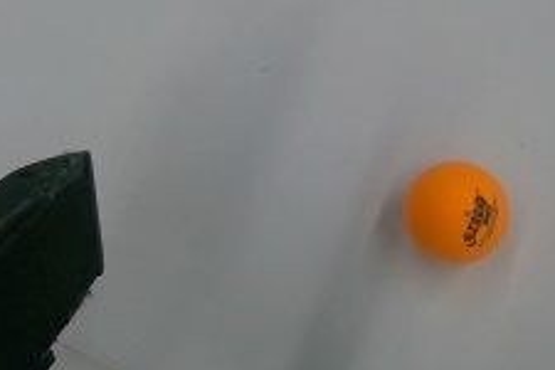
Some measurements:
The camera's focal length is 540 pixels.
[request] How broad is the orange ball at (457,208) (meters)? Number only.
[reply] 0.037
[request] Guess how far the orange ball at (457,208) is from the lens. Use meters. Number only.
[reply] 0.197
